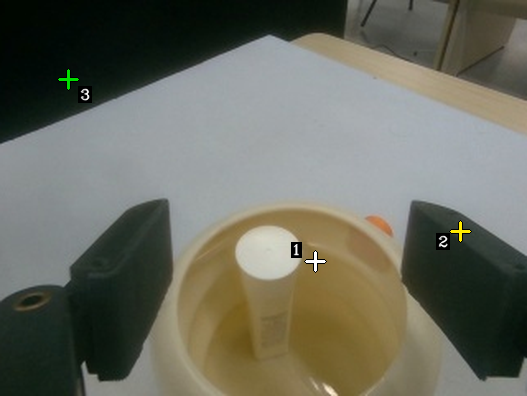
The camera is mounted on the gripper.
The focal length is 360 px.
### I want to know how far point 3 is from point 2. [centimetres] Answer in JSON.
{"answer_cm": 61.5}

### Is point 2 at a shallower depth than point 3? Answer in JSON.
{"answer": true}

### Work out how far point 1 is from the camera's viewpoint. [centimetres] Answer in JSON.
{"answer_cm": 17.4}

